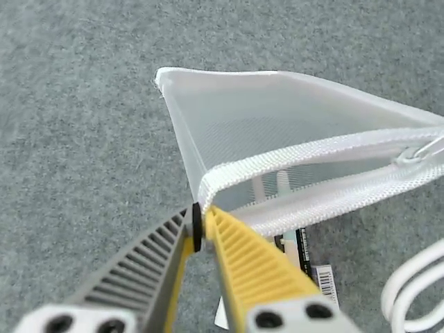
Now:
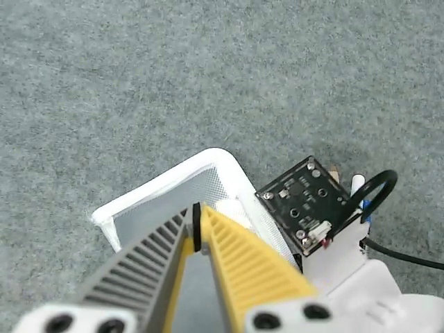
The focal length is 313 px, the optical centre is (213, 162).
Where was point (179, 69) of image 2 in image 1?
[72, 106]
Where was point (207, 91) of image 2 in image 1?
[108, 122]
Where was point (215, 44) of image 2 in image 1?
[107, 72]
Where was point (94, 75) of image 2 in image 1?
out of view
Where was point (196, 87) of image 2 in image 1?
[95, 120]
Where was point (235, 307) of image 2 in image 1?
on the gripper
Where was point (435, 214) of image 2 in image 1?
hidden
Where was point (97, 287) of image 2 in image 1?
on the gripper
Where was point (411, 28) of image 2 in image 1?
[300, 21]
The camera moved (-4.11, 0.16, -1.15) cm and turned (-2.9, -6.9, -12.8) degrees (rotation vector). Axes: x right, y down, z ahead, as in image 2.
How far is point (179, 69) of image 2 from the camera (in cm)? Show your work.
In image 1: (72, 106)
Lens distortion: small
With the camera's turn undone = (72, 106) rotated by (2.9, 6.9, 12.8) degrees = (130, 67)
Shift in x = 130 - 179 = -49 px
Pixels from centre = 130 - 213 = -83 px
Depth = (focal length * move right - pixels from centre * move ahead) / shift = (313 * (-4.11) - (-83) * (-1.15)) / (-49) = (-1286.43 - 95.45) / (-49) = -1381.88 / (-49) = 28.2 cm
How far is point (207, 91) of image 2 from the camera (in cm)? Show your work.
In image 1: (108, 122)
Lens distortion: small
With the camera's turn undone = (108, 122) rotated by (2.9, 6.9, 12.8) degrees = (160, 90)
Shift in x = 160 - 207 = -47 px
Pixels from centre = 160 - 213 = -53 px
Depth = (focal length * move right - pixels from centre * move ahead) / shift = (313 * (-4.11) - (-53) * (-1.15)) / (-47) = (-1286.43 - 60.95) / (-47) = -1347.38 / (-47) = 28.7 cm
